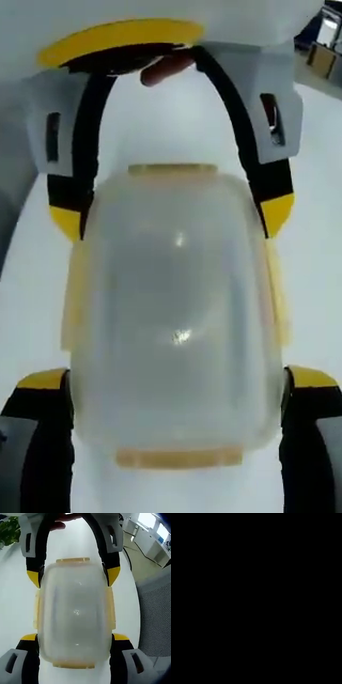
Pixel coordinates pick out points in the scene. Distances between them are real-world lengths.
Point 32,630 and point 131,638 sit about 26.6cm from each other.
From the camera's viewpoint, the closer of point 83,556 and point 32,630 is point 32,630.
The image puts point 124,564 at a depth of 22.6cm.
The distance between the camera and point 120,556 comes out to 23.7cm.
Of point 21,570 and point 131,638, the camera is farther from point 21,570.
Relative to the camera, point 67,556 sits at a depth of 22.0cm.
